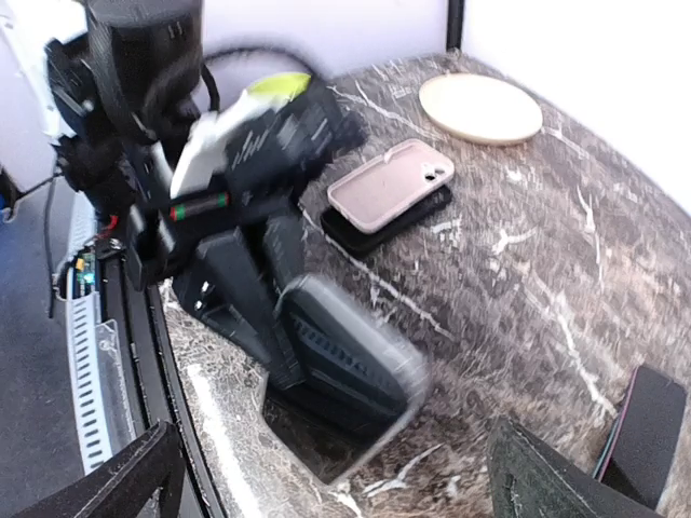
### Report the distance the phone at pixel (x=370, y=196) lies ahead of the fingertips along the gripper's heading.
~342 millimetres

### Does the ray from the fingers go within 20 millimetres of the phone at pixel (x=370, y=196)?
nope

